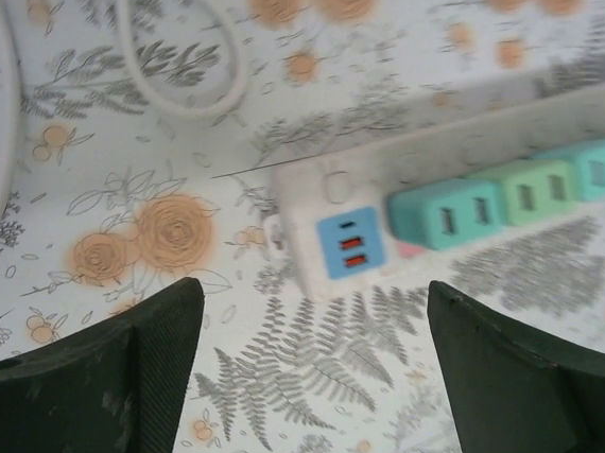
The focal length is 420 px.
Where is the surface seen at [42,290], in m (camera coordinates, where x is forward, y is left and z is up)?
(0.226, 0.141, -0.035)

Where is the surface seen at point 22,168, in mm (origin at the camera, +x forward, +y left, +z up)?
(218, 146, 30)

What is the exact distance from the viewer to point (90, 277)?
0.230 meters

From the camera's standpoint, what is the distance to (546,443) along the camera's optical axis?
7.2 centimetres

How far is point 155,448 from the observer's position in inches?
4.13

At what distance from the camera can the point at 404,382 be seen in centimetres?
27.7

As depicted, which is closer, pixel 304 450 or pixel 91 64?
pixel 91 64

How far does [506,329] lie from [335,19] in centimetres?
20.9

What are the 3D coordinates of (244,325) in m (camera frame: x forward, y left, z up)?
(0.250, 0.035, -0.060)

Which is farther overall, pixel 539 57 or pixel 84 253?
pixel 539 57

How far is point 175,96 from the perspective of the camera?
23.0 cm

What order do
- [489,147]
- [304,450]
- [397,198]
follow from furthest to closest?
[304,450], [489,147], [397,198]

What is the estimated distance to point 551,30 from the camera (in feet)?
0.894

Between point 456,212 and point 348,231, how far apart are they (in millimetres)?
60

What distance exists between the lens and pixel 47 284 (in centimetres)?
22.6

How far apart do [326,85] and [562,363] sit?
0.206 m

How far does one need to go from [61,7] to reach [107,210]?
0.344 feet

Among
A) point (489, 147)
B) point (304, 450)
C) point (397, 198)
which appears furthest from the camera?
point (304, 450)

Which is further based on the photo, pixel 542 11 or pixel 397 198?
pixel 542 11

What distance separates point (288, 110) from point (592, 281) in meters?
0.255

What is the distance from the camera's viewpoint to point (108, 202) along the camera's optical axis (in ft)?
0.748

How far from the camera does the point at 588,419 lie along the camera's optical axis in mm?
61

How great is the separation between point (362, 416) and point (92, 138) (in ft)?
0.774
